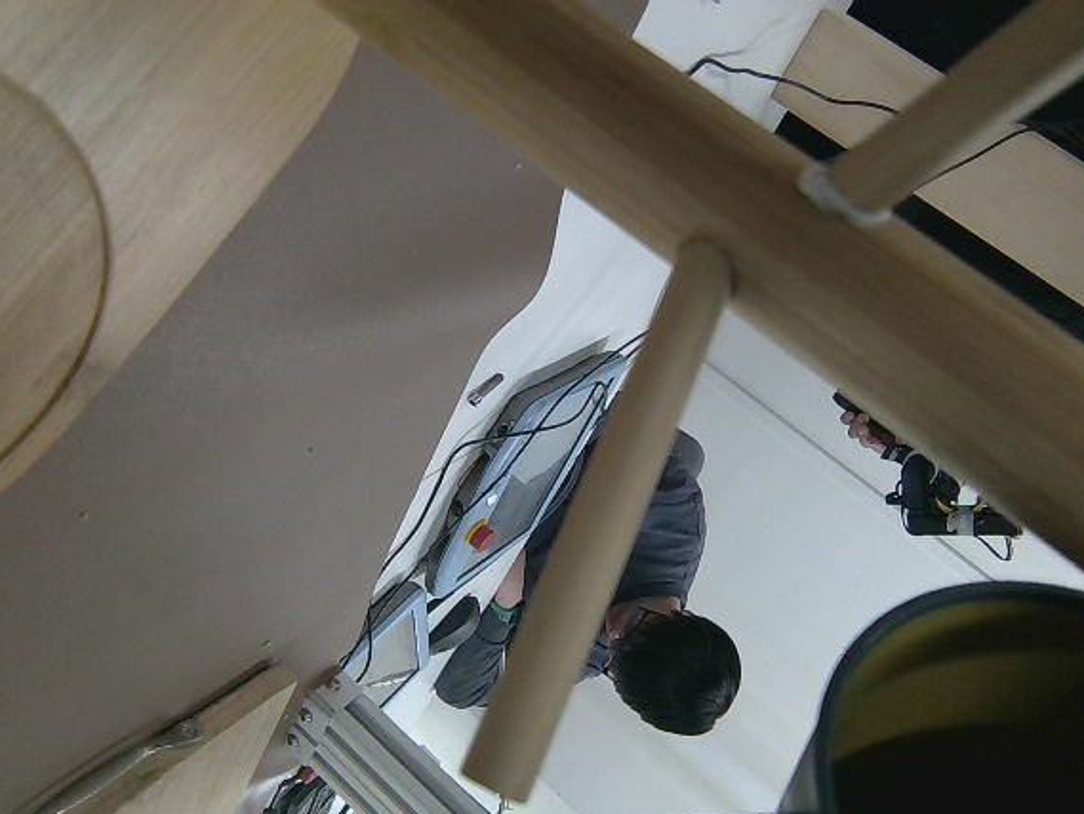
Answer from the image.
**Question:** How long is the peg, as best you can tell? Tell me briefly.
**Answer:** Around 80 mm long.

**Question:** The peg is how far from the camera? Tell me briefly.
**Answer:** The camera is 116 mm from the peg.

**Question:** How far is the post from me, looking through this camera? Tell me briefly.
**Answer:** Maybe 123 mm.

